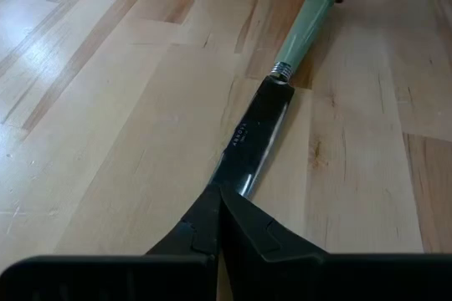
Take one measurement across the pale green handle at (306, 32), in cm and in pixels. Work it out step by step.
True size ≈ 1.4 cm
Edges: (292, 25), (315, 37)
Size in pixels = √((315 − 292)² + (37 − 25)²) = 26 px
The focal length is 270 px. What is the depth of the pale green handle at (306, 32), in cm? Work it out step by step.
Depth = focal length × true size / size in pixels = 270 × 1.4 / 26 = 14.5 cm
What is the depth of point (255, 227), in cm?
7.1
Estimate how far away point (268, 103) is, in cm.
13.3
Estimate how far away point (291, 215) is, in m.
0.11
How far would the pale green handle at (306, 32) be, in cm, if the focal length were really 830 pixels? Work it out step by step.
Depth = focal length × true size / size in pixels = 830 × 1.4 / 26 = 44.7 cm
